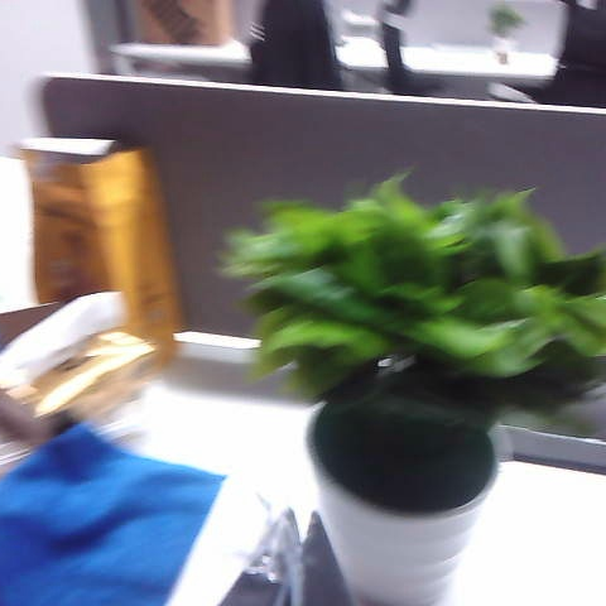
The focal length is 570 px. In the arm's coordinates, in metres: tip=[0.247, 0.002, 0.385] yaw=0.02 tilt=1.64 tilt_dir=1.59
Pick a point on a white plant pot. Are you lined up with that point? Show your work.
White plant pot: pixel (399, 537)
Spot straight below the gripper: below the picture
Gap right in the picture ≈ 0.039 m
Gap up in the picture ≈ 0.217 m
Picture right, in the arm's axes = (cos(yaw), sin(yaw)) = (cos(0.02), sin(0.02)) = (1.000, 0.020)
Picture up, in the arm's axes = (-sin(yaw), cos(yaw)) = (-0.020, 1.000)
Move = gap right × picture right + gap up × picture up = 0.039 × (1.000, 0.020) + 0.217 × (-0.020, 1.000) = (0.035, 0.218) m
Goal = tip + move = (0.247, 0.002) + (0.035, 0.218) = (0.282, 0.220) m
Distance to move = √(0.035² + 0.218²) = 0.221 m
Lined up (within 0.02 m)? 0.221 ≥ 0.02, so no
